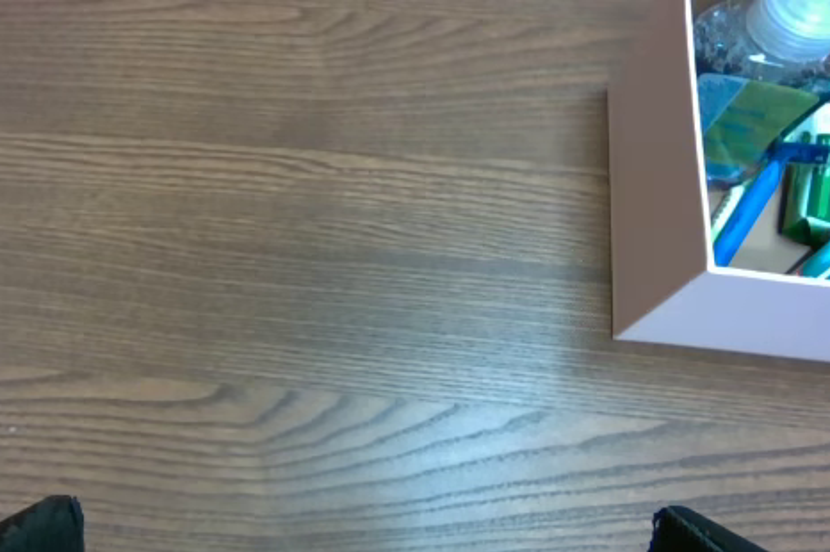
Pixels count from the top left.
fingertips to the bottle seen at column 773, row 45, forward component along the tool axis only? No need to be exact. 9 in.
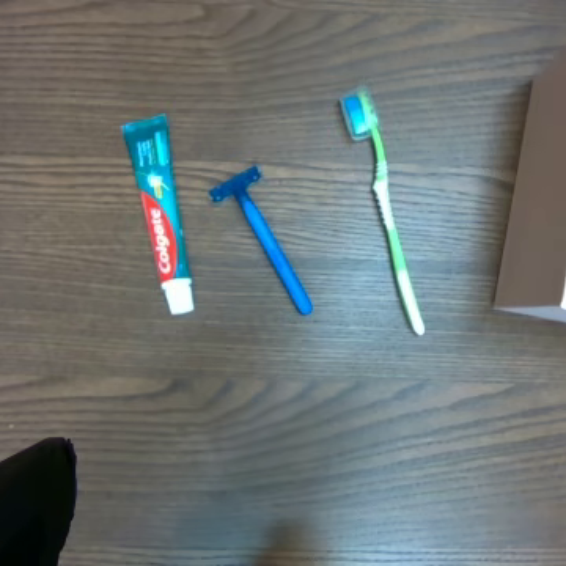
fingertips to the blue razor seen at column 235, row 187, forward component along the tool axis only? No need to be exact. 11 in.
